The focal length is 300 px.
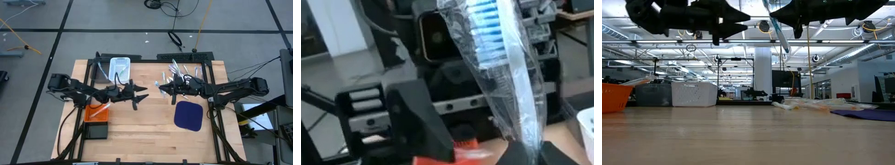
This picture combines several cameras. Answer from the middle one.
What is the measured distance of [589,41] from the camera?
2.424m

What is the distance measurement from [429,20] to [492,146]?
413 millimetres

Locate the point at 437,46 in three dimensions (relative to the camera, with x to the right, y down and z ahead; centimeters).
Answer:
(-0.7, -2.9, 25.5)

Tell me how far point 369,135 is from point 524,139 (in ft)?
0.591

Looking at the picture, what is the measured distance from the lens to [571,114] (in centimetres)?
51.7

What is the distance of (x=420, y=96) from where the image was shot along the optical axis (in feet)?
0.722

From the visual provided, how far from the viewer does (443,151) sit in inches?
6.91

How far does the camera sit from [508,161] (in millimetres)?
83

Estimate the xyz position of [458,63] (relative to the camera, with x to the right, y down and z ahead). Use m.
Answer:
(0.011, -0.016, 0.259)

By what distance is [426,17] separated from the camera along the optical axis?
24.5 centimetres

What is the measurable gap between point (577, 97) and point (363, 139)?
1.532 feet

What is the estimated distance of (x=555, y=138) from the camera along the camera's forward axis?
1.833 feet

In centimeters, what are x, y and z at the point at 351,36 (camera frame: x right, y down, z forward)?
(-152.0, -73.1, 527.8)

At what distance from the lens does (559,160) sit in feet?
0.264

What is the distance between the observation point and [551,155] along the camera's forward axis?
85 mm

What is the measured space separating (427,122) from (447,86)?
0.060 meters
